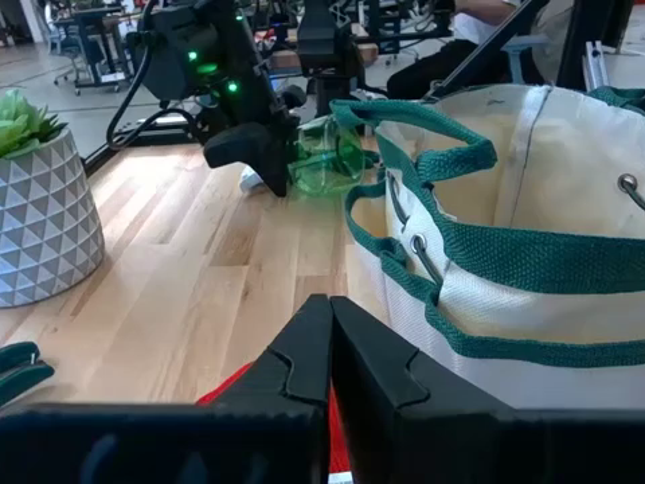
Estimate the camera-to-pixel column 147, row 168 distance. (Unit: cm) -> 62.3 centimeters.
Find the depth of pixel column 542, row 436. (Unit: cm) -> 3.6 centimeters.
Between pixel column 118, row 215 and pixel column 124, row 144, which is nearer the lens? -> Pixel column 118, row 215.
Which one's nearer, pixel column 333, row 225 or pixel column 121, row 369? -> Pixel column 121, row 369.
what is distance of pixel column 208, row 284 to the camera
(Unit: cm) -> 37.3 centimeters.
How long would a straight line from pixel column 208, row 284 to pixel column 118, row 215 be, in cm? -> 20.0 centimeters.
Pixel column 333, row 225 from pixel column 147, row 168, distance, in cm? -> 33.4 centimeters.
